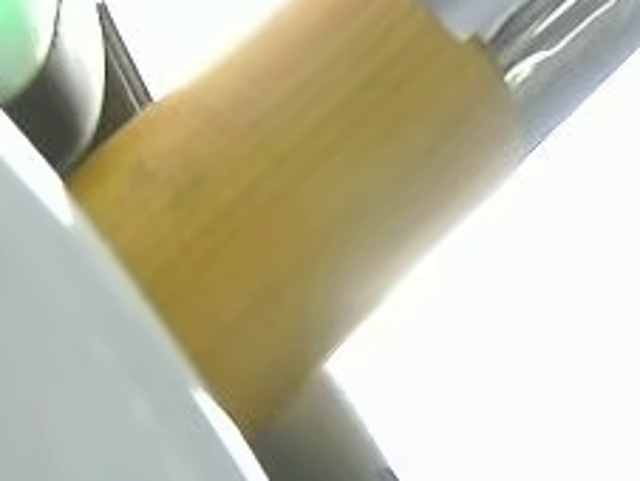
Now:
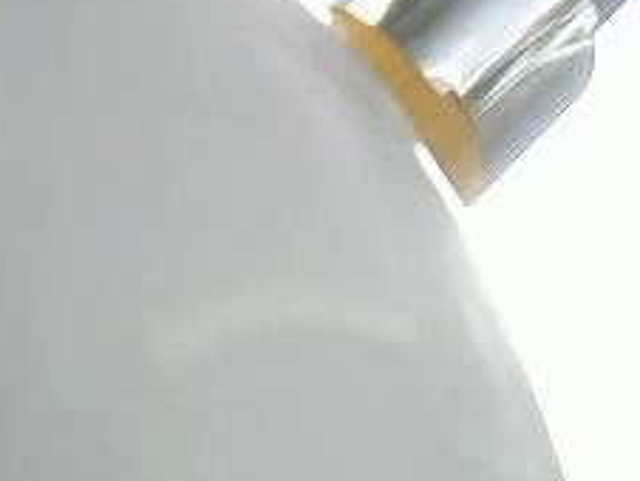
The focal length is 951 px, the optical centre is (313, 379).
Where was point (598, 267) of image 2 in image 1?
[492, 284]
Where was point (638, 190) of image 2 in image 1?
[525, 200]
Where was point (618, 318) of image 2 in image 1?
[527, 345]
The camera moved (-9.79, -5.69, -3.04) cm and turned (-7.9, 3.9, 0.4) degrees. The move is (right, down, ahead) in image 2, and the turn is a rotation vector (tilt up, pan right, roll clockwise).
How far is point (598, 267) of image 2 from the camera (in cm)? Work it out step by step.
Match in image 1: (492, 284)
Lens distortion: small
With the camera's turn undone = (492, 284) rotated by (7.9, -3.9, -0.4) degrees = (428, 149)
Parallax in x = 428 − 598 = -170 px
Pixels from centre = 428 − 313 = 115 px
Depth = (focal length × move right − pixels from centre × move ahead) / parallax = (951 × (-9.79) − 115 × (-3.04)) / (-170) = (-9310.29 − (-349.6)) / (-170) = -8960.69 / (-170) = 52.7 cm
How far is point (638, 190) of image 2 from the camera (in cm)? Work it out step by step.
Match in image 1: (525, 200)
Lens distortion: small
With the camera's turn undone = (525, 200) rotated by (7.9, -3.9, -0.4) degrees = (463, 62)
Parallax in x = 463 − 638 = -175 px
Pixels from centre = 463 − 313 = 150 px
Depth = (focal length × move right − pixels from centre × move ahead) / parallax = (951 × (-9.79) − 150 × (-3.04)) / (-175) = (-9310.29 − (-456)) / (-175) = -8854.29 / (-175) = 50.6 cm
